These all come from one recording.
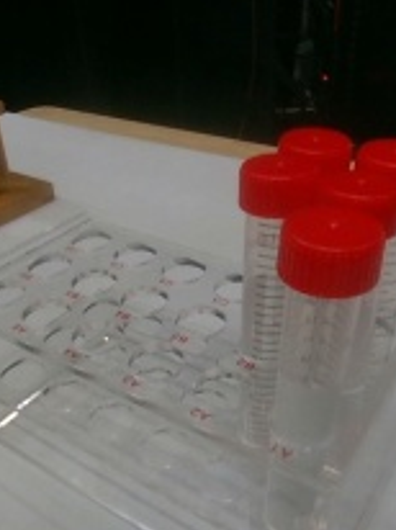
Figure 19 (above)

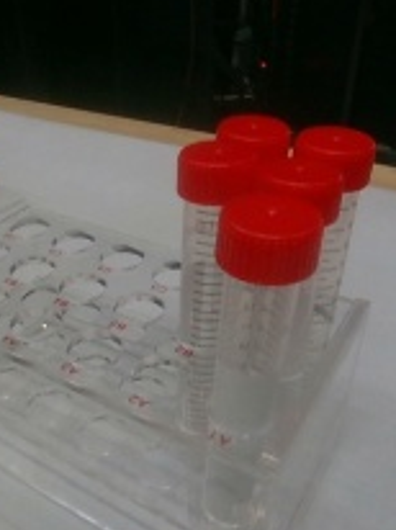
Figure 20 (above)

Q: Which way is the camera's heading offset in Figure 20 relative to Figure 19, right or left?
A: right
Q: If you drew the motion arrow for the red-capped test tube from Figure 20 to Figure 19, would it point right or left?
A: right
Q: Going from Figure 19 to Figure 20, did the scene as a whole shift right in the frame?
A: no
